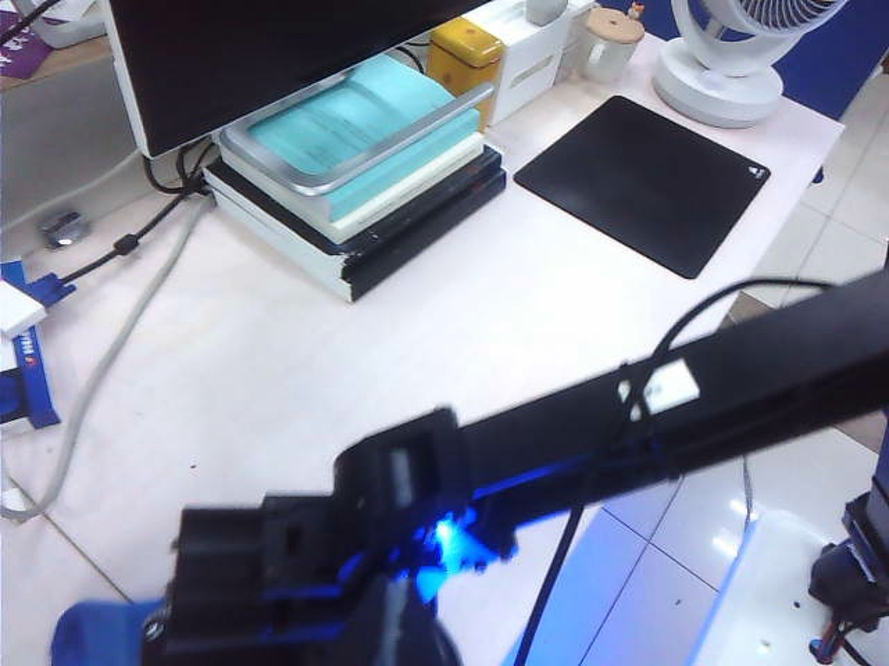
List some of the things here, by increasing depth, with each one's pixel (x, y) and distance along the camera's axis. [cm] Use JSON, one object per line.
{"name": "black computer monitor", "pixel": [186, 70], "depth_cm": 47.2}
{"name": "white power adapter", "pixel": [20, 311], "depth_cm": 56.0}
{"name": "teal paper stack", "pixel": [384, 96], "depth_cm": 74.2}
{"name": "yellow container", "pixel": [463, 56], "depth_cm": 79.2}
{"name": "black mouse pad", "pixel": [671, 193], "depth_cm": 86.9}
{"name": "white storage box", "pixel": [529, 64], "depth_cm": 89.2}
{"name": "white desk fan", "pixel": [721, 74], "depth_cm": 100.1}
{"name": "white mug", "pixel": [607, 60], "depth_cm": 100.4}

